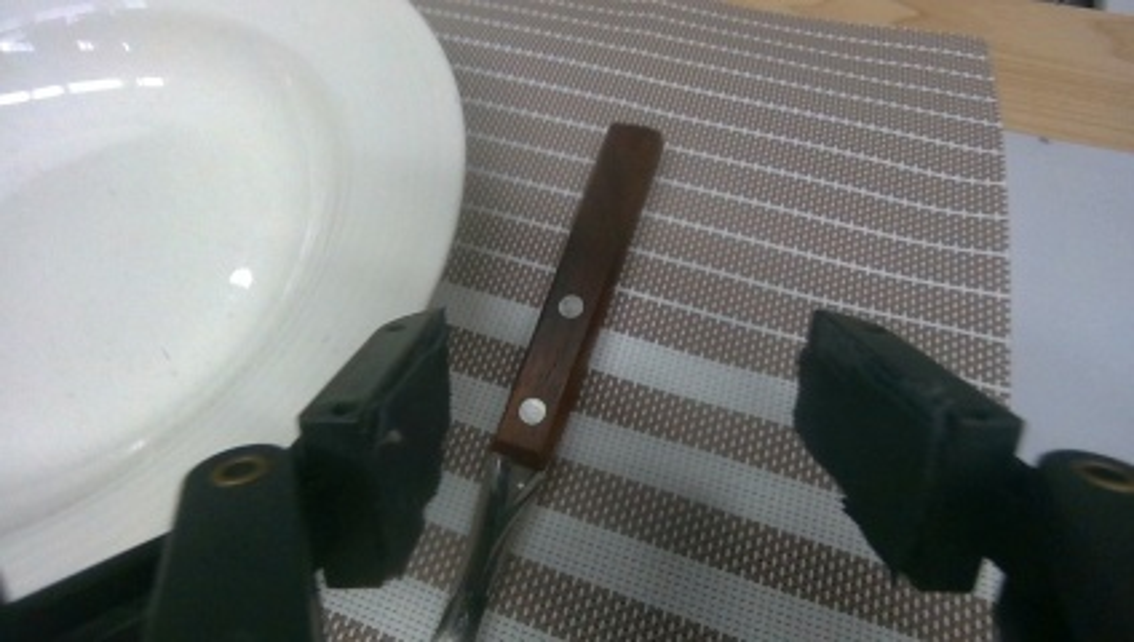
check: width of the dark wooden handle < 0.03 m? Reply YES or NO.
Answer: YES
